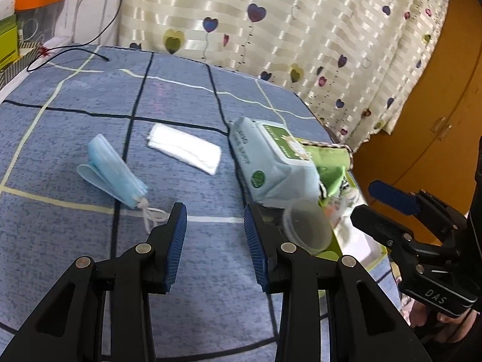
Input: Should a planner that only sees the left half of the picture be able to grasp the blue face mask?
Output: yes
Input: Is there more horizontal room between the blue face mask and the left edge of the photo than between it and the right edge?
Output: no
